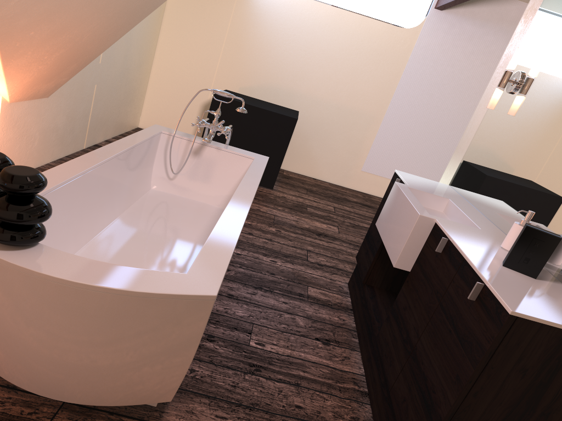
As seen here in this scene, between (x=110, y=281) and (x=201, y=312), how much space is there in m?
0.27

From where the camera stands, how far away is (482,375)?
4.70 feet

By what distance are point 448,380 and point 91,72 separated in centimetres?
387

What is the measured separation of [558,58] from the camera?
7.56 ft

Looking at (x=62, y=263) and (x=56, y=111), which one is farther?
(x=56, y=111)

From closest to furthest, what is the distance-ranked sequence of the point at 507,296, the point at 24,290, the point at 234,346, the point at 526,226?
the point at 24,290, the point at 507,296, the point at 526,226, the point at 234,346

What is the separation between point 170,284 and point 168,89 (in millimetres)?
5013

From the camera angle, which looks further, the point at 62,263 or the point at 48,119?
the point at 48,119

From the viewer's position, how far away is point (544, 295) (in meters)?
1.54

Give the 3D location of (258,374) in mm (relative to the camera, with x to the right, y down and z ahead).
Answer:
(-103, 653, 2191)

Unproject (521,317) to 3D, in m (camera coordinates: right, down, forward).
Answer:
(0.66, 0.24, 1.34)

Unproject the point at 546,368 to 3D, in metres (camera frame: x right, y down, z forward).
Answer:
(0.77, 0.40, 1.41)

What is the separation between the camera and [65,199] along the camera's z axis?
6.24 feet

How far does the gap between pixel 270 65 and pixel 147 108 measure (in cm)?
160

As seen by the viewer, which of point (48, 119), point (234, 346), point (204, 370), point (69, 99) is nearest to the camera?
point (204, 370)

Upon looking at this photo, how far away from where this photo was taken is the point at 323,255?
148 inches

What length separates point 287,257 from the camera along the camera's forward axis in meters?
3.52

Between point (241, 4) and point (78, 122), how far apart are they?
2.46 m

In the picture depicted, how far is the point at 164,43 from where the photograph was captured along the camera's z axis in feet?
18.7

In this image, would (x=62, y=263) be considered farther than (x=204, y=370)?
No

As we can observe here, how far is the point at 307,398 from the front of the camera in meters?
2.14

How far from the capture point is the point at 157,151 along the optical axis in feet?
10.4

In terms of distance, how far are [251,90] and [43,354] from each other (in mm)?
4885
